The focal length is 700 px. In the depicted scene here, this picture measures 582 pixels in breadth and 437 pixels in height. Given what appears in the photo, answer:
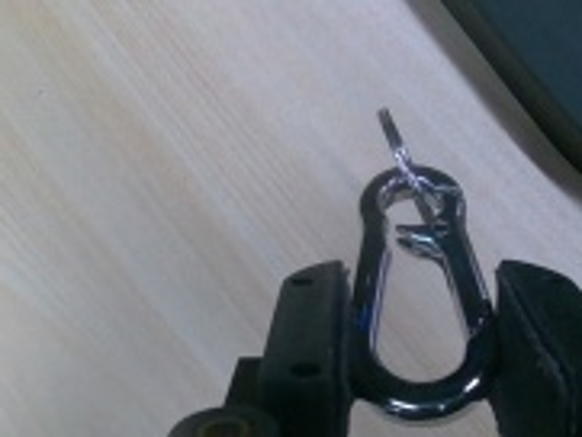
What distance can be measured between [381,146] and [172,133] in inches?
2.35

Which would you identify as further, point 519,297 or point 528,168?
point 528,168

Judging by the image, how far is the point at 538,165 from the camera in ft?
0.615

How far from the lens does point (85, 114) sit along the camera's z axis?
0.693 ft

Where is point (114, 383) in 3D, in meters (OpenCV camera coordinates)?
(-0.051, 0.049, 0.206)

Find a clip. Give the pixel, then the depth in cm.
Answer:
(419, 297), 19.2 cm

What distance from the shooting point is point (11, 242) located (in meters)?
0.213

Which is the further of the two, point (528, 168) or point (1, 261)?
point (1, 261)

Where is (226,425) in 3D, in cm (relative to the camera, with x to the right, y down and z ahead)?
(-0.7, 2.2, 7.3)

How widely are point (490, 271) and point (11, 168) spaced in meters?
0.141

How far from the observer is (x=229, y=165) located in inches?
7.99

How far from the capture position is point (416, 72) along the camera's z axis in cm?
19.5

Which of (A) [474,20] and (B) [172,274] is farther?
(B) [172,274]

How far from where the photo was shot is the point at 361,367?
99 millimetres

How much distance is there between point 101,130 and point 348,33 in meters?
0.076

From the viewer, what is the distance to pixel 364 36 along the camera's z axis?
19.8cm

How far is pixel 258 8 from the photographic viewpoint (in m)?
0.204

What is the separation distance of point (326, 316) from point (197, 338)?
121mm
